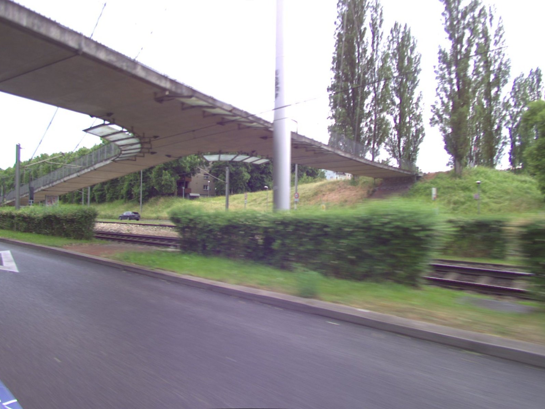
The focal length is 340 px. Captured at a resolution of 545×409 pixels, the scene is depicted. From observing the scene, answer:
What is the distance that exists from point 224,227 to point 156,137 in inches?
432

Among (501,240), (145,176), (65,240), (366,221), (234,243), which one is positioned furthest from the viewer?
(145,176)

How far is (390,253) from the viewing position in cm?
618

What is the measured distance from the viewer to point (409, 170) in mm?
39608

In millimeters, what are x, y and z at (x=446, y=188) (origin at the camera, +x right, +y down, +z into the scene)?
(18198, -1668, 36892)

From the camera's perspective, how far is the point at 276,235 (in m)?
7.86

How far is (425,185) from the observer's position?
3839 cm

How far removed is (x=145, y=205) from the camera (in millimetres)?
64610

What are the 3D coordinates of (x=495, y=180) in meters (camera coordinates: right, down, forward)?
(23.49, -2.45, 37.52)

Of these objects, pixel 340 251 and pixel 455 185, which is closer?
pixel 340 251

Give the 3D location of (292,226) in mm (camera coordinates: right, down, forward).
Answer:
(417, 470, 7424)

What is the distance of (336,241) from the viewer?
671 cm

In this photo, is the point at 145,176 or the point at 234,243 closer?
the point at 234,243

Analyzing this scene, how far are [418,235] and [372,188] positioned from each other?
39.8m

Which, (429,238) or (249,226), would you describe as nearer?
(429,238)

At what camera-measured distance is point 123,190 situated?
244ft

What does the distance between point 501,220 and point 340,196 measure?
35234 millimetres

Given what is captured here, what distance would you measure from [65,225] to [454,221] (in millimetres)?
16054

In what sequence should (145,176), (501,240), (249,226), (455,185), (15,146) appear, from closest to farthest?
(249,226), (501,240), (15,146), (455,185), (145,176)

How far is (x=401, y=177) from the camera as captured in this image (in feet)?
143

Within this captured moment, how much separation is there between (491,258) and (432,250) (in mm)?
5242

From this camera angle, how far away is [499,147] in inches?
1984

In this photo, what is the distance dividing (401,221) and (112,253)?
24.3ft
